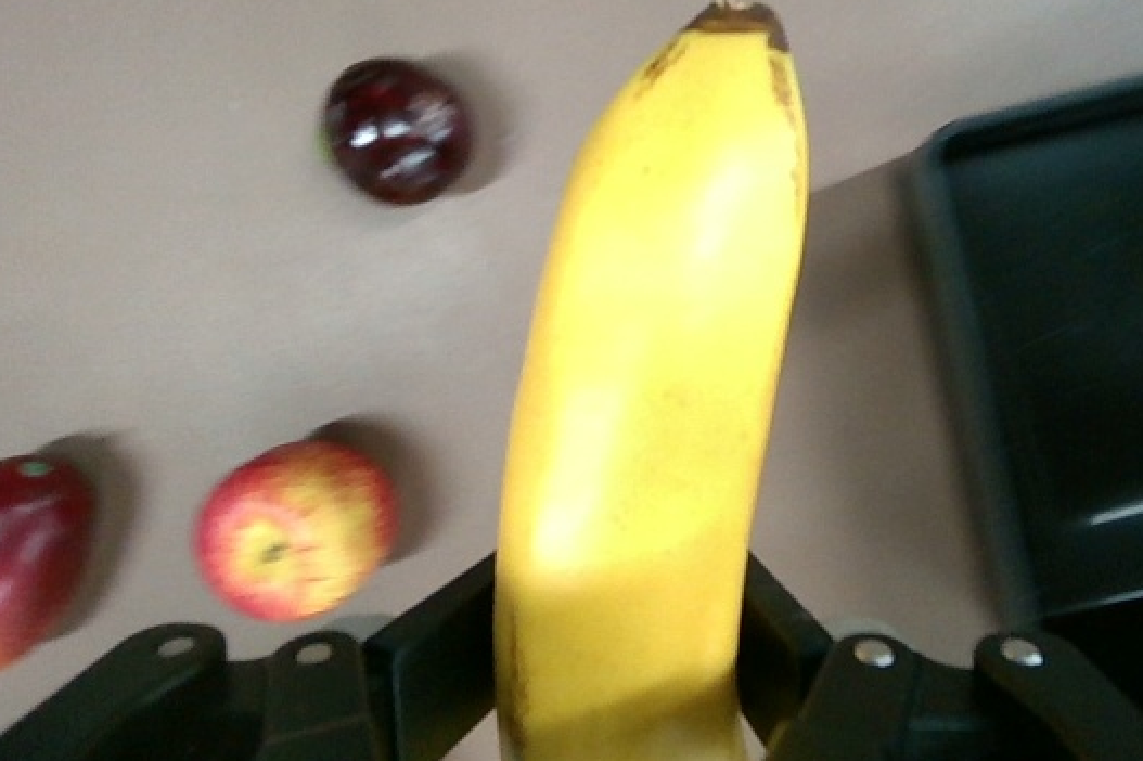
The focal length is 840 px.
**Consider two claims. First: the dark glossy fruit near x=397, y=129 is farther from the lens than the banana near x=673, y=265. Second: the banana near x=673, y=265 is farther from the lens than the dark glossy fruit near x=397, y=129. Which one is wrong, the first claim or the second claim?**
the second claim

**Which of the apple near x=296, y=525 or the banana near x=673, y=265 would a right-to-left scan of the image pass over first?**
the banana

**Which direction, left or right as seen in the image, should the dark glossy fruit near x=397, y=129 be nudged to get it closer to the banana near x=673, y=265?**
right

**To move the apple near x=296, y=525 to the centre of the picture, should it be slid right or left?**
right

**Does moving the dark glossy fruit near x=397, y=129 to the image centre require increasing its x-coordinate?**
yes

